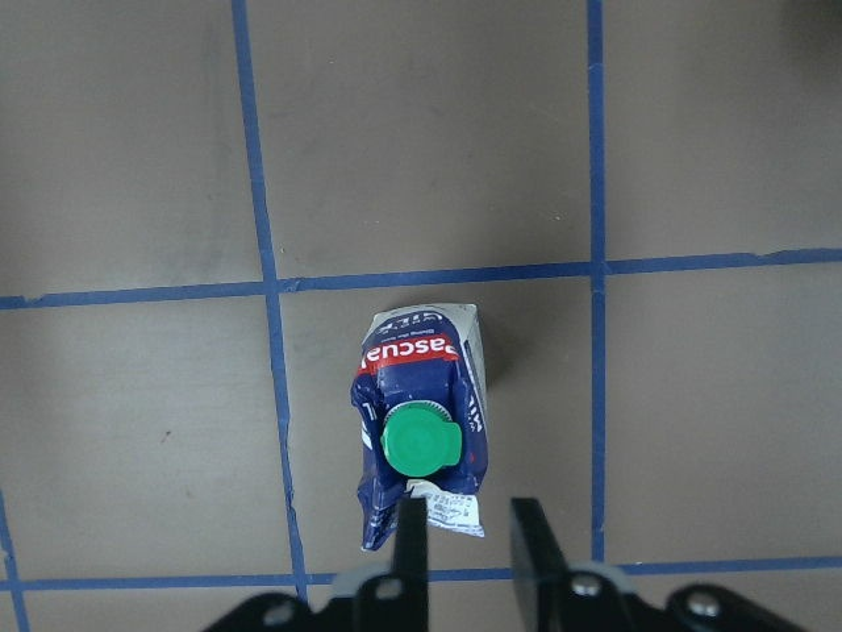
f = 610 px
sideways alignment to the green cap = 0.013 meters left.
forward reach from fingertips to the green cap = 0.105 meters.
